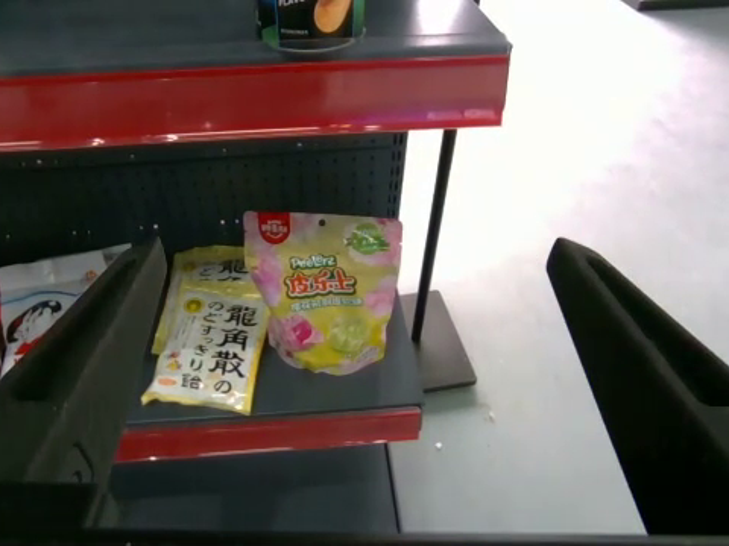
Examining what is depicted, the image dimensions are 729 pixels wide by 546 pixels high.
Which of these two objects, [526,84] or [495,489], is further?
[526,84]

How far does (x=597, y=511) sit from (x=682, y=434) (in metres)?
1.156

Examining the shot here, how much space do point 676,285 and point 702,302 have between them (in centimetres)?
7.2

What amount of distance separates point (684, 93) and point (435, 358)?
5.589 feet

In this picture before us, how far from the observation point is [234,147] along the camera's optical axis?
2.181ft

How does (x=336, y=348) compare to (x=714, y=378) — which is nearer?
(x=714, y=378)

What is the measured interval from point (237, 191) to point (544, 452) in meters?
0.877

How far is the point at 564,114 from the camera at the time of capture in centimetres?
200.3

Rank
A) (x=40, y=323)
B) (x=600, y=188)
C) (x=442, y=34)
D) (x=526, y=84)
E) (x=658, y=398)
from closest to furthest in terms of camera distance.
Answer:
(x=658, y=398) → (x=442, y=34) → (x=40, y=323) → (x=600, y=188) → (x=526, y=84)

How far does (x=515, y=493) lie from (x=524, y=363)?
32.6 cm

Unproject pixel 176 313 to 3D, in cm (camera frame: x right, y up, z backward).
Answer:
(-25.3, -5.5, -65.2)

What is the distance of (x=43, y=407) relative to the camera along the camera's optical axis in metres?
0.073

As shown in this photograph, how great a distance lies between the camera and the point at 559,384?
4.089ft

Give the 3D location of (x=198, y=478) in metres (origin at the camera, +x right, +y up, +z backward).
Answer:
(-0.314, -0.390, -0.915)

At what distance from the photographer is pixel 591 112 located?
2.019m

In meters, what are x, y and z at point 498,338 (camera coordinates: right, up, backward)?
(0.342, -0.172, -1.327)

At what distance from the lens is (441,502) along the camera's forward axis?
1.050 metres

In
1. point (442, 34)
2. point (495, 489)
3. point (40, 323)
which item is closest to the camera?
point (442, 34)

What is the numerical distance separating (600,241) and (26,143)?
62.53 inches

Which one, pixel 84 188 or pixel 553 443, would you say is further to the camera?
pixel 553 443

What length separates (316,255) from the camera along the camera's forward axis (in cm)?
54.3

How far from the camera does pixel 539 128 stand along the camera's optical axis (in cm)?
193.8

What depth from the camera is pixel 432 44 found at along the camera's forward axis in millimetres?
287
